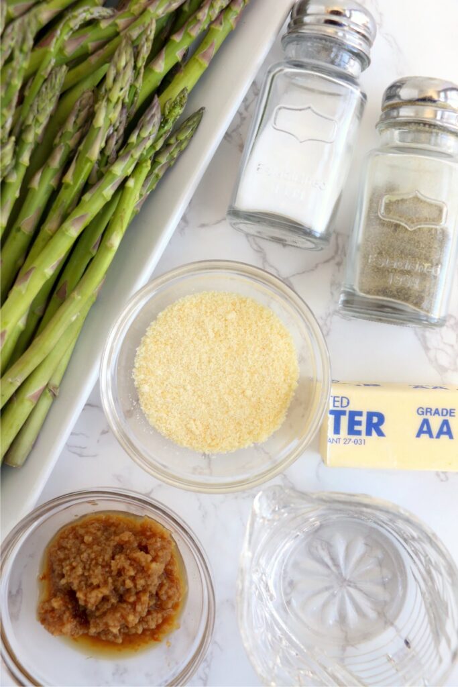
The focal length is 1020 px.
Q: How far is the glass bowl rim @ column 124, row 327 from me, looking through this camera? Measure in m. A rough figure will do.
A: 0.44 m.
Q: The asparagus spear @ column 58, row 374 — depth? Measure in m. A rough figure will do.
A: 0.43 m.
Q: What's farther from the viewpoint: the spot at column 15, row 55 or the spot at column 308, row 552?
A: The spot at column 308, row 552.
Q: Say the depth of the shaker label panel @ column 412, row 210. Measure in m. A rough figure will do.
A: 0.43 m.
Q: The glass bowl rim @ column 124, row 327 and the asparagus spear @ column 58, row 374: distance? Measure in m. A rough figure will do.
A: 0.03 m.
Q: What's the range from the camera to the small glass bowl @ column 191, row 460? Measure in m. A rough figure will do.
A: 0.45 m.
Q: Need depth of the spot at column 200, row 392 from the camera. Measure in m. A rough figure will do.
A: 0.44 m.
